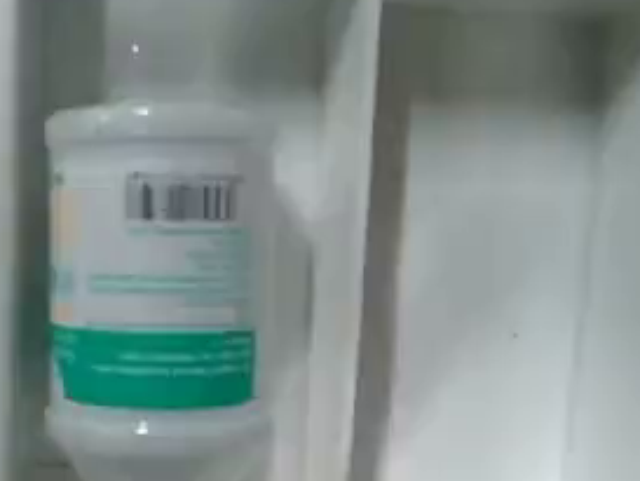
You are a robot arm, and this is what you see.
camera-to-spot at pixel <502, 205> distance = 21.8 centimeters.
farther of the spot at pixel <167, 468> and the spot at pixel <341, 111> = The spot at pixel <341, 111>.
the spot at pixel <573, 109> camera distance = 22.1 centimeters.
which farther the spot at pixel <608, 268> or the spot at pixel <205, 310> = The spot at pixel <608, 268>.
